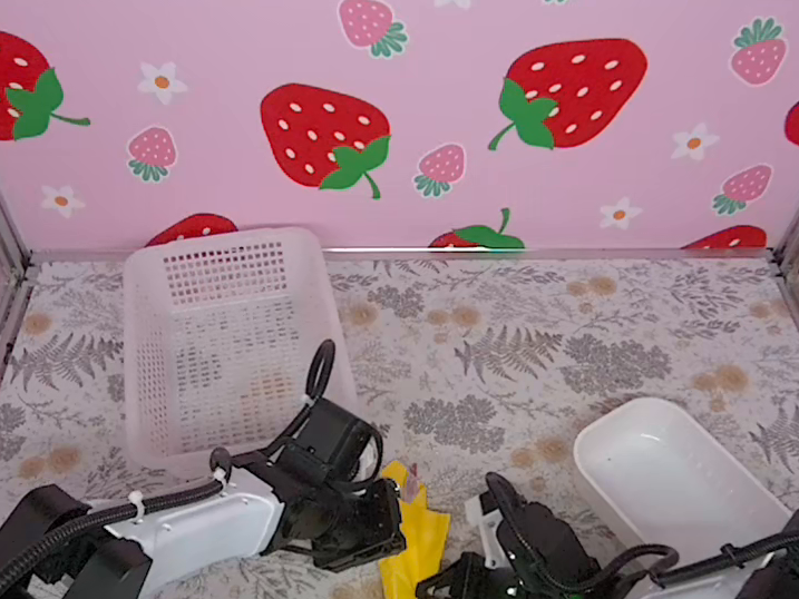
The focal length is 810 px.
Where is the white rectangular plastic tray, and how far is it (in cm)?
(640, 465), 100.7 cm
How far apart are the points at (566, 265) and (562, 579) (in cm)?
61.8
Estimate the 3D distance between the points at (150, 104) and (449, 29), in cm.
40.1
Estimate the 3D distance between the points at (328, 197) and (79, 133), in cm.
35.4
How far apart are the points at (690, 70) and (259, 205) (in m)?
0.62
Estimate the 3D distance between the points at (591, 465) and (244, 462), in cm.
46.7
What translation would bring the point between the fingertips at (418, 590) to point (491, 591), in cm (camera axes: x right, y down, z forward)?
6.6, -2.9, -9.4
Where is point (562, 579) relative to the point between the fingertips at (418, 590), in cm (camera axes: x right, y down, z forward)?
11.5, -6.7, -18.0
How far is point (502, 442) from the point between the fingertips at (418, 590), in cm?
22.7
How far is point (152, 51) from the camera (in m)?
1.03
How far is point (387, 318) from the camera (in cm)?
117.1
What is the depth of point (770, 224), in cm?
124.7
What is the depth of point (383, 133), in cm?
112.7
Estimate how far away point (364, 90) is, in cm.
106.8
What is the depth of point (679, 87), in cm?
107.0
